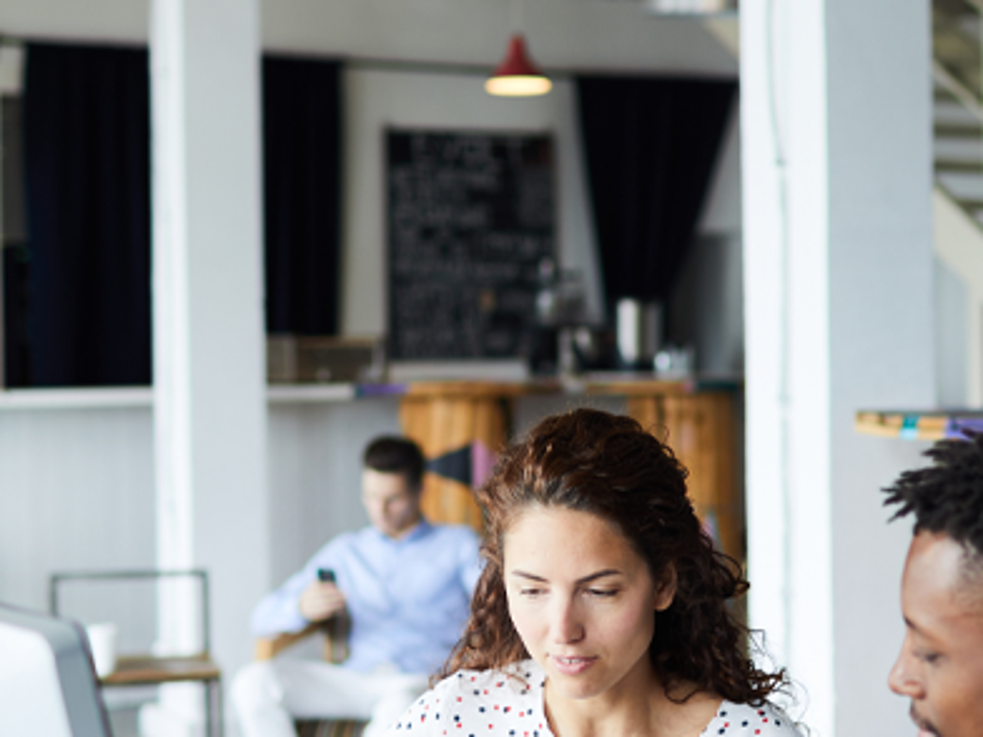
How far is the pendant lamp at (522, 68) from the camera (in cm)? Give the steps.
Opposite edges: (485, 82), (551, 82)
Physical size ≈ 25.3 cm
Apparent size = 551 - 485 = 66 px
Focal length ≈ 1850 px
Distance = focal length * physical size / apparent size = 1850 * 25.3 / 66 = 709.2 cm
